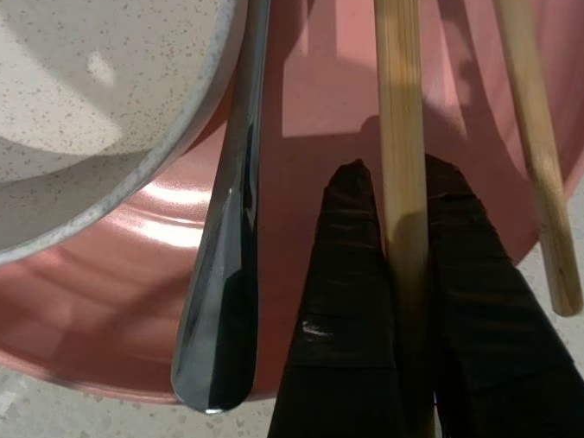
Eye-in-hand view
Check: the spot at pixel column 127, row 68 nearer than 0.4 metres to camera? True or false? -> true
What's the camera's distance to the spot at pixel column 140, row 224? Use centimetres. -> The camera is 15.8 centimetres from the spot at pixel column 140, row 224.
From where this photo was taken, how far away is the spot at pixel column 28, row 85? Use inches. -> Estimated at 5.9 inches.
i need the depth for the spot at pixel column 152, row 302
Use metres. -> It's about 0.155 metres away.
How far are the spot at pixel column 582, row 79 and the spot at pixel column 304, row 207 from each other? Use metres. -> Just about 0.077 metres.
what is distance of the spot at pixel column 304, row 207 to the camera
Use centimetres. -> 15.3 centimetres from the camera.
